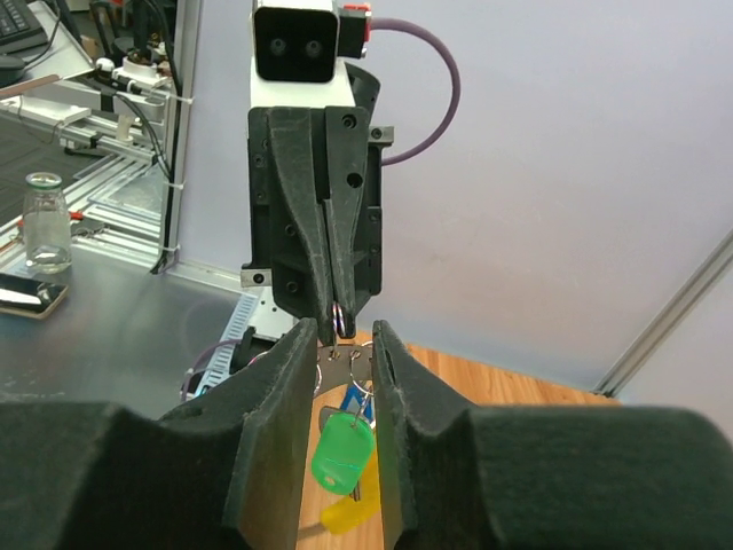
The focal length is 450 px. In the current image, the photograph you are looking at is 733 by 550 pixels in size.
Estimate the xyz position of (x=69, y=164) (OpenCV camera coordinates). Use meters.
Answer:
(-0.734, -0.269, 1.102)

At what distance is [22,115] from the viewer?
1.154 metres

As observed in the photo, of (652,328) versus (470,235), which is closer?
(470,235)

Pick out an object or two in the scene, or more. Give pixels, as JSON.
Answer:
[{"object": "thin wire keyring", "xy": [339, 321]}]

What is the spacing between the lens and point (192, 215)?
85.8cm

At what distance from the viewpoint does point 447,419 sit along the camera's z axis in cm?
7.1

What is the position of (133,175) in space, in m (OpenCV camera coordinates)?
(-0.590, -0.247, 1.137)

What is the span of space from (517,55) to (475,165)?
18.2 cm

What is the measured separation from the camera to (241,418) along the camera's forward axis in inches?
2.74

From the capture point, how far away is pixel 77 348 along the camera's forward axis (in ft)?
2.190

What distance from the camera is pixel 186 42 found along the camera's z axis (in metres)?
0.685

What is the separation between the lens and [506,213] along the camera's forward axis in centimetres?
83.1

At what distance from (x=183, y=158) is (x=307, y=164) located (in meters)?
0.663

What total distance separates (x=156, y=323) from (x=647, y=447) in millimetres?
823

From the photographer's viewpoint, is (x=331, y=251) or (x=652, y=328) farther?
(x=652, y=328)

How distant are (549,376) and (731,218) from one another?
1.549 feet

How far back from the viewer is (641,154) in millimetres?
760

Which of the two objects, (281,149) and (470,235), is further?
(470,235)
